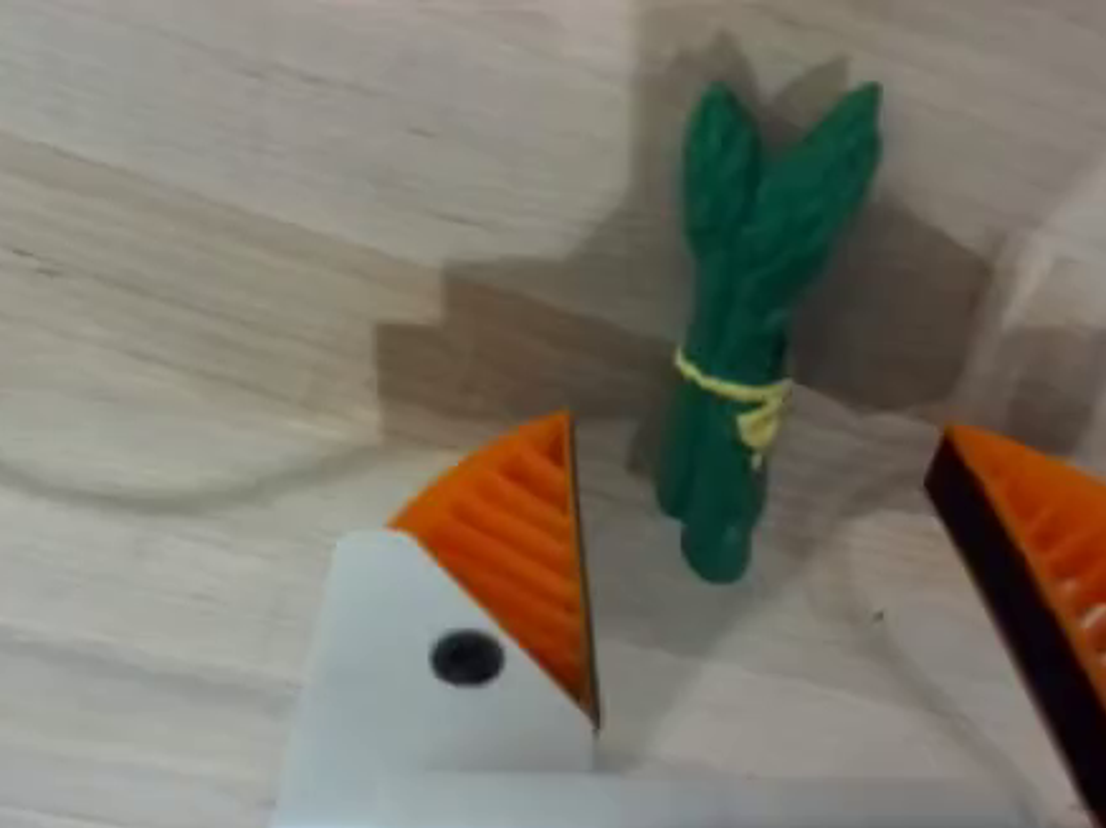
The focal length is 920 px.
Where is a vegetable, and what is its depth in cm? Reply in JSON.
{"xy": [747, 315], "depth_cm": 16.9}
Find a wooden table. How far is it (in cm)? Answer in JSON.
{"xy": [36, 305], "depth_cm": 18.7}
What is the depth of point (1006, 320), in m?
0.195
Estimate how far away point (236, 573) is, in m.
0.228
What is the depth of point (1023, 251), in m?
0.187
